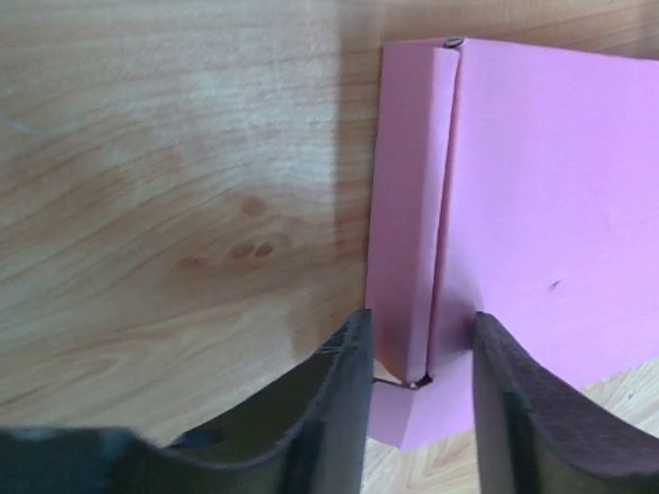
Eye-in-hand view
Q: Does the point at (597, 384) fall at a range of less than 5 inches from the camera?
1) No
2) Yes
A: 1
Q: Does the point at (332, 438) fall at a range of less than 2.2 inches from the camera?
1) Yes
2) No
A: 2
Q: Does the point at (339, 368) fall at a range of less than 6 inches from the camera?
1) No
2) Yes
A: 2
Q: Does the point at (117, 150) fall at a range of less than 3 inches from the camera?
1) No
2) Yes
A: 1
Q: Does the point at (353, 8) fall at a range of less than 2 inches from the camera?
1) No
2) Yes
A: 1
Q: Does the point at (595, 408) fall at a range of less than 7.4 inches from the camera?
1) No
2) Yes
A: 2
